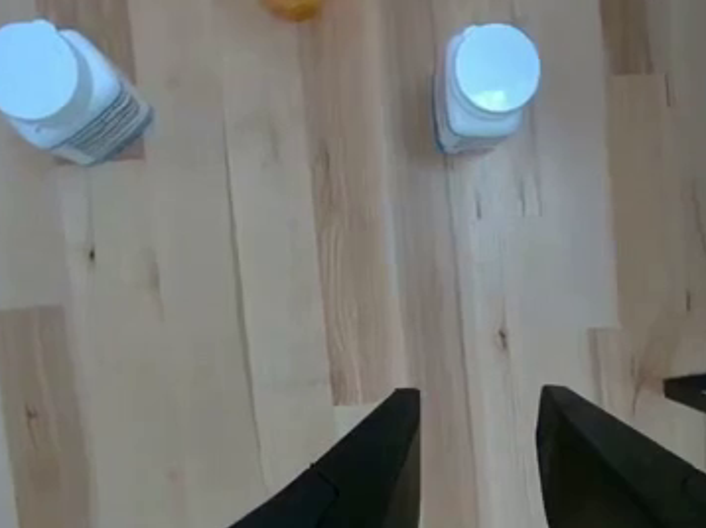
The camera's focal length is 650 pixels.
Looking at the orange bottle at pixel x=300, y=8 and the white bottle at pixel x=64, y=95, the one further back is the orange bottle.
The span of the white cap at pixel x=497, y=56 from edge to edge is 3.8 centimeters.
